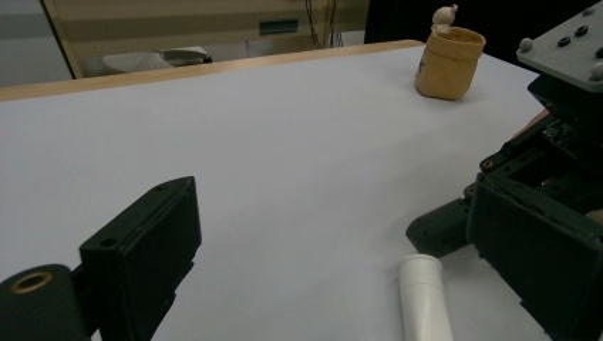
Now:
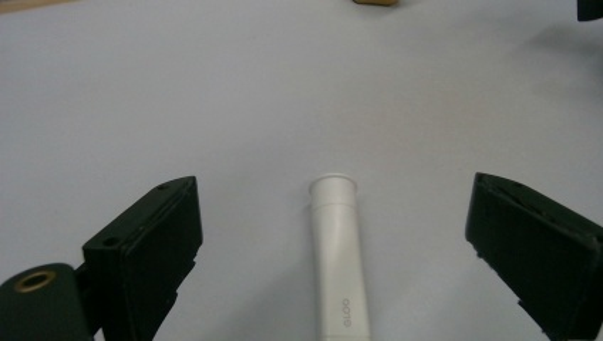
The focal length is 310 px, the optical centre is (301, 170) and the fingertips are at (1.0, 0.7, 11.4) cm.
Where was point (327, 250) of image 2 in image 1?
[420, 326]
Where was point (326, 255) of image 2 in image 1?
[419, 330]
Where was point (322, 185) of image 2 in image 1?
[410, 265]
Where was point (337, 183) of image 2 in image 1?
[426, 265]
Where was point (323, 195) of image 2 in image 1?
[412, 274]
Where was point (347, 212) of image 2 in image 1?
[436, 292]
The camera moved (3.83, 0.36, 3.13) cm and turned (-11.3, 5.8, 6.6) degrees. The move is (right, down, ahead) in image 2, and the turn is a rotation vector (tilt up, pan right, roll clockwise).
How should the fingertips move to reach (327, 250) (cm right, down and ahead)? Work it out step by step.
Same point in image 1: (420, 326)
Lens distortion: small
Corrected for the turn = (420, 326) rotated by (11.3, -5.8, -6.6) degrees = (390, 241)
Disparity in x = 390 - 327 = 63 px
Pixels from centre = 390 - 301 = 89 px
Depth = (focal length · move right - pixels from centre · move ahead) / disparity = (310 · 3.83 - 89 · 3.13) / 63 = (1187.3 - 278.57) / 63 = 908.73 / 63 = 14.4 cm
Right of the camera = (x - centre x) · depth / focal length = (327 - 301) · 14.4 / 310 = 1.2 cm
Down from the camera = (y - centre y) · depth / focal length = (250 - 170) · 14.4 / 310 = 3.7 cm
From the fingertips = (right, down, depth) - fingertips = (1.2, 3.7, 14.4) - (1.0, 0.7, 11.4) = (0.2, 3.0, 3.0) cm
Would closing now pinch that exact spot? no
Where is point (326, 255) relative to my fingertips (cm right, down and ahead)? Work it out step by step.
Same point in image 1: (419, 330)
Lens distortion: small
Corrected for the turn = (419, 330) rotated by (11.3, -5.8, -6.6) degrees = (390, 244)
Disparity in x = 390 - 326 = 64 px
Pixels from centre = 390 - 301 = 89 px
Depth = (focal length · move right - pixels from centre · move ahead) / disparity = (310 · 3.83 - 89 · 3.13) / 64 = (1187.3 - 278.57) / 64 = 908.73 / 64 = 14.2 cm
Right of the camera = (x - centre x) · depth / focal length = (326 - 301) · 14.2 / 310 = 1.1 cm
Down from the camera = (y - centre y) · depth / focal length = (255 - 170) · 14.2 / 310 = 3.9 cm
From the fingertips = (right, down, depth) - fingertips = (1.1, 3.9, 14.2) - (1.0, 0.7, 11.4) = (0.1, 3.2, 2.8) cm
Would closing now pinch that exact spot? no
